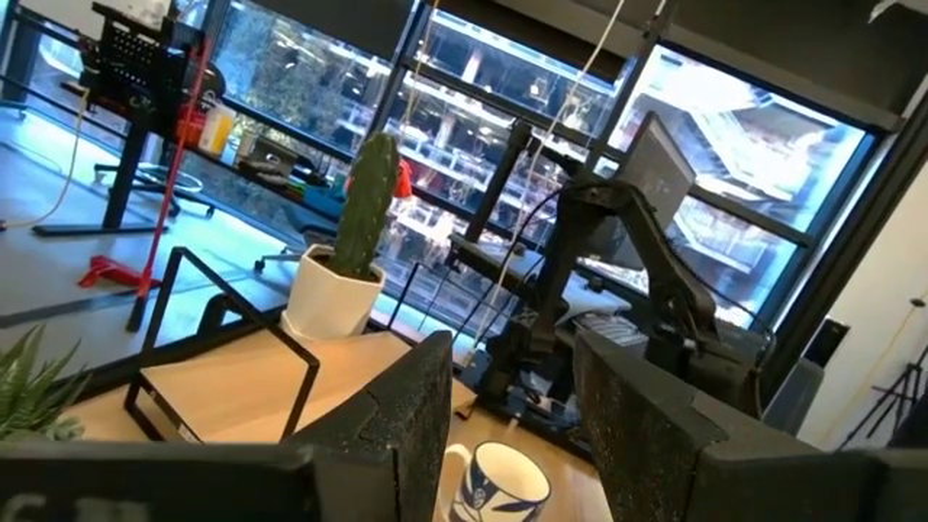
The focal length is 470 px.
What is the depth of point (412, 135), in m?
3.611
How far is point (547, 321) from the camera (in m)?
0.783
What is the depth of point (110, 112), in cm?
207.4
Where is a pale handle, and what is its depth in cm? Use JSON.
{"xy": [461, 451], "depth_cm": 49.6}
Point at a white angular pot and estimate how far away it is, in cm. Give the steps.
Position in the image: (329, 303)
Edge pixels: (292, 284), (367, 316)
Size in pixels = sqrt((367 - 292)^2 + (316 - 284)^2) = 82 px
Physical size: about 12.2 cm
Depth = focal length * physical size / size in pixels = 470 * 12.2 / 82 = 69.9 cm
